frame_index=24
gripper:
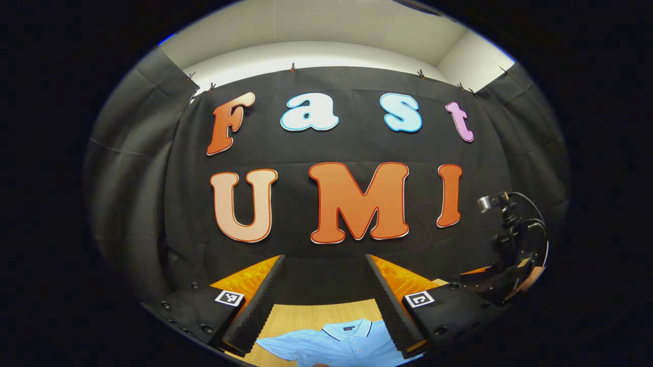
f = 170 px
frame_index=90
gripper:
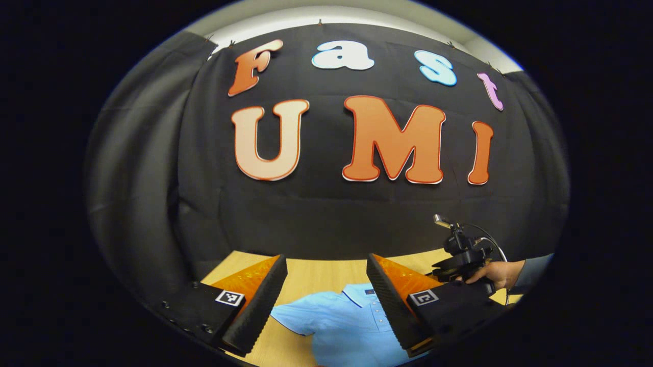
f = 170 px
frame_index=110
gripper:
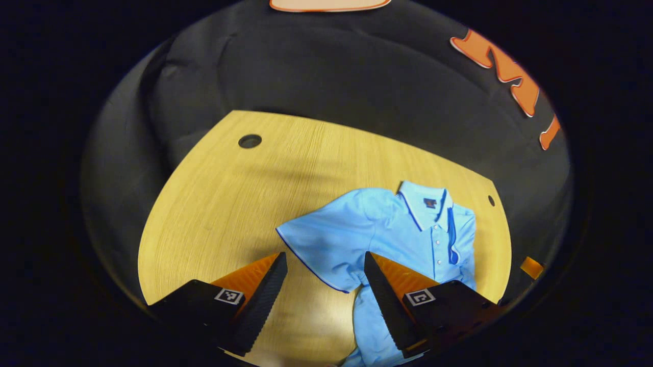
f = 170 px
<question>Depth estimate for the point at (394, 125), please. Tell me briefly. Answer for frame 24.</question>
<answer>The camera depth at the point at (394, 125) is 612 mm.</answer>
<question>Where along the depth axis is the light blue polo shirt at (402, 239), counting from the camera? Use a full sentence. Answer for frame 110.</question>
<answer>Relative to the camera, the light blue polo shirt at (402, 239) sits at a depth of 258 mm.</answer>
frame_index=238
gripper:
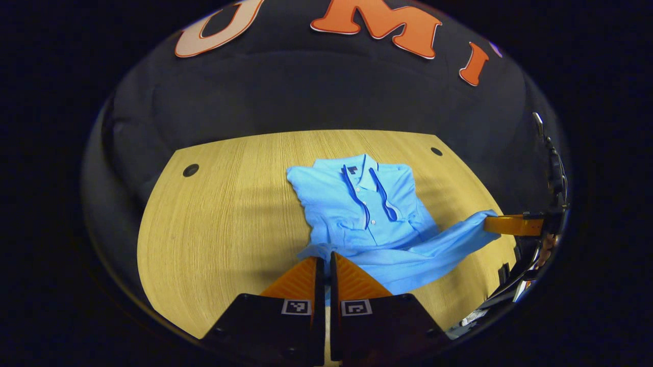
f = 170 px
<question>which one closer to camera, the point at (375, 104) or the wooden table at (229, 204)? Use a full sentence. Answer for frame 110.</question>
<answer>Between the point at (375, 104) and the wooden table at (229, 204), the one closer to the camera is the wooden table at (229, 204).</answer>
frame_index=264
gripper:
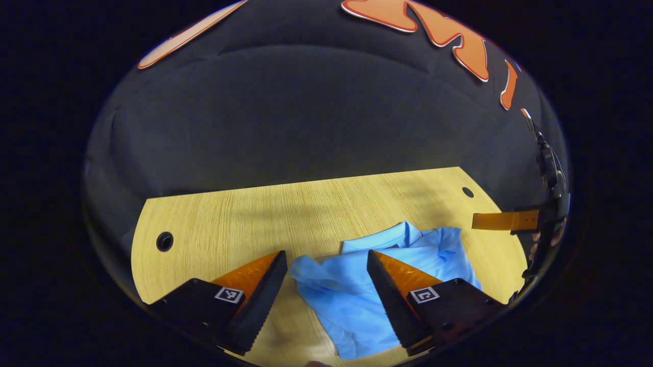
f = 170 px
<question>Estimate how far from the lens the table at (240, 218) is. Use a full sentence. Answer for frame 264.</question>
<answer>Along the camera's viewing axis, the table at (240, 218) is 293 mm out.</answer>
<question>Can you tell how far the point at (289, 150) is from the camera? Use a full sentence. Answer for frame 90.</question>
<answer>From the lens, the point at (289, 150) is about 539 mm away.</answer>
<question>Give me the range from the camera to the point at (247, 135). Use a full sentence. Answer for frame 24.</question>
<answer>The distance between the lens and the point at (247, 135) is 616 mm.</answer>
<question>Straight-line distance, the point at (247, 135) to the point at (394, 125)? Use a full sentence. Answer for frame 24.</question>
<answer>A straight line from the point at (247, 135) to the point at (394, 125) would be 639 mm long.</answer>
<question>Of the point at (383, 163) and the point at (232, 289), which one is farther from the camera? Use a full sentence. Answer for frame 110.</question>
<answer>Of the point at (232, 289) and the point at (383, 163), the one with the larger depth is the point at (383, 163).</answer>
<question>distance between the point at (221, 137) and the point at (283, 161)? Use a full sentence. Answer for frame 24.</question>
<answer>The straight-line distance between the point at (221, 137) and the point at (283, 161) is 364 mm.</answer>
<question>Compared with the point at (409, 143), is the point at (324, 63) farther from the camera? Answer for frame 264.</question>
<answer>No.</answer>
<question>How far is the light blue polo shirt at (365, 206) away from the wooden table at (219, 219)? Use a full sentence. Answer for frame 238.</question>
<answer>The light blue polo shirt at (365, 206) and the wooden table at (219, 219) sit about 306 mm from each other.</answer>
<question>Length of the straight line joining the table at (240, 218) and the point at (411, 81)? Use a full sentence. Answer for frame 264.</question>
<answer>The point at (411, 81) lies at a distance from the table at (240, 218) of about 442 mm.</answer>
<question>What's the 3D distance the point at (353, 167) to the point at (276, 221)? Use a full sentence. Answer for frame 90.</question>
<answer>The segment joining the point at (353, 167) and the point at (276, 221) has a length of 382 mm.</answer>
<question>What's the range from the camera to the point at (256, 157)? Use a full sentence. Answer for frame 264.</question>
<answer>The estimated depth of the point at (256, 157) from the camera is 294 mm.</answer>
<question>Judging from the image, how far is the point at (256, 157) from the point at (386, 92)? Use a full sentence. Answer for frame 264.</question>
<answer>The segment joining the point at (256, 157) and the point at (386, 92) has a length of 277 mm.</answer>
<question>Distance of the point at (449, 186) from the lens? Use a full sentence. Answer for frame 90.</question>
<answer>Seen from the camera, the point at (449, 186) lies at a depth of 515 mm.</answer>
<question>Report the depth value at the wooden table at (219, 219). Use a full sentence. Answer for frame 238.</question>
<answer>From where the picture was taken, the wooden table at (219, 219) is about 283 mm away.</answer>
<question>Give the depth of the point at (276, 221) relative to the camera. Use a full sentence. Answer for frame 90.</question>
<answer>The distance between the lens and the point at (276, 221) is 621 mm.</answer>
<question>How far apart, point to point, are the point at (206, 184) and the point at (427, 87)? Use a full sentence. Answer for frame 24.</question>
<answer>The point at (427, 87) lies at a distance from the point at (206, 184) of about 1296 mm.</answer>
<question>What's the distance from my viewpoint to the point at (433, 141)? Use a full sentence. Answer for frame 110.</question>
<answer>The distance from the camera to the point at (433, 141) is 416 mm.</answer>
